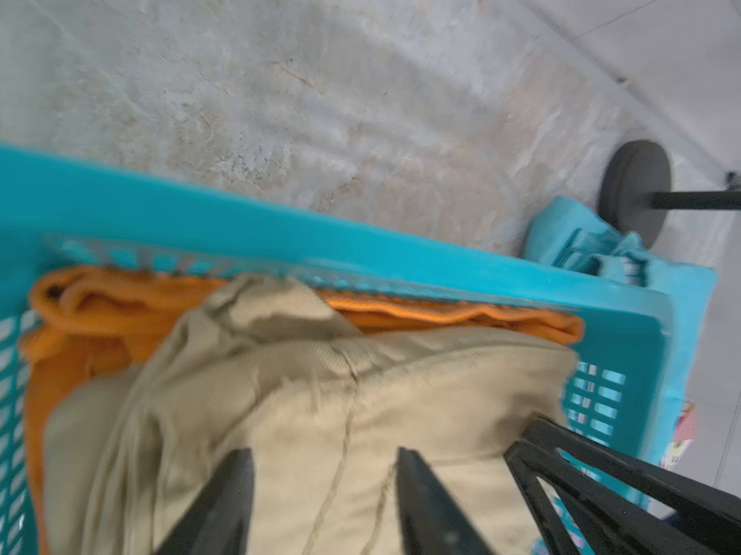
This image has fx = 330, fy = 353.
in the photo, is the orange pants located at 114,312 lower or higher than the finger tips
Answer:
higher
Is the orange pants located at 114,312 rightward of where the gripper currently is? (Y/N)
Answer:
N
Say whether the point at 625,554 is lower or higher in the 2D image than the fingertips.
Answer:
lower
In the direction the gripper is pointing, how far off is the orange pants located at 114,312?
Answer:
3.7 cm
